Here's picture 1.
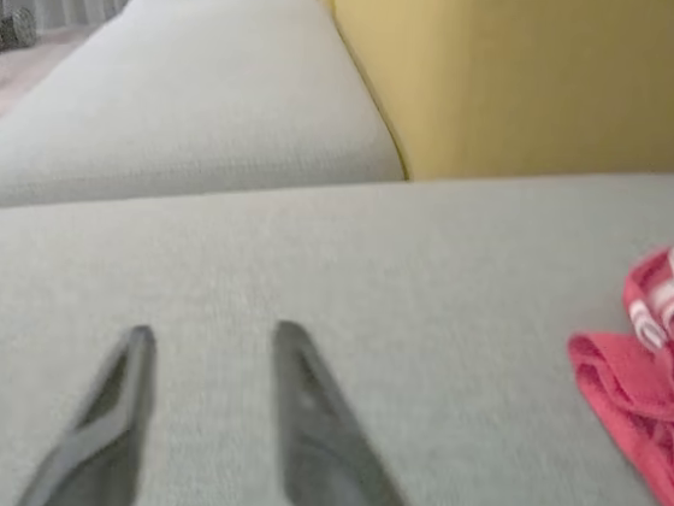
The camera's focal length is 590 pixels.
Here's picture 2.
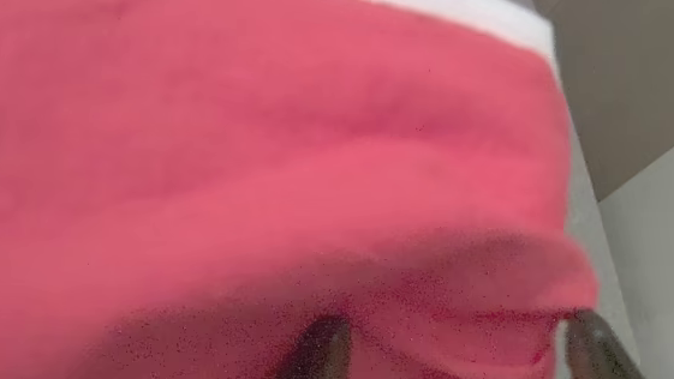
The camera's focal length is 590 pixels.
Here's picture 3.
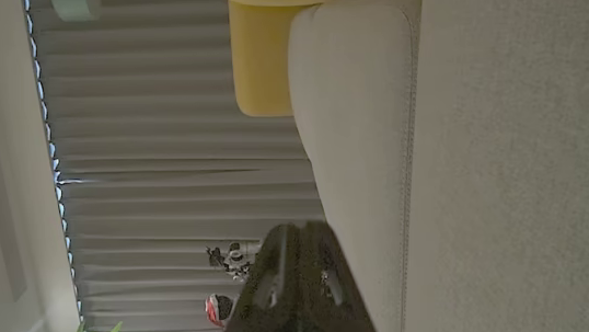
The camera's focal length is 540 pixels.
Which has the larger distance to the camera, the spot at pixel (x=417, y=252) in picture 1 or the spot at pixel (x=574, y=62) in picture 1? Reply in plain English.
Looking at the spot at pixel (x=417, y=252) in picture 1 and the spot at pixel (x=574, y=62) in picture 1, the one further back is the spot at pixel (x=574, y=62) in picture 1.

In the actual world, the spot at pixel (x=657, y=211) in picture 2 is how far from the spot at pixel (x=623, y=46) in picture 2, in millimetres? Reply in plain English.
A string stretched from the spot at pixel (x=657, y=211) in picture 2 to the spot at pixel (x=623, y=46) in picture 2 would measure 191 millimeters.

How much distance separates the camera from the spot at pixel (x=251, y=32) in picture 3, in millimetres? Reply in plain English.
The estimated depth of the spot at pixel (x=251, y=32) in picture 3 from the camera is 2888 millimeters.

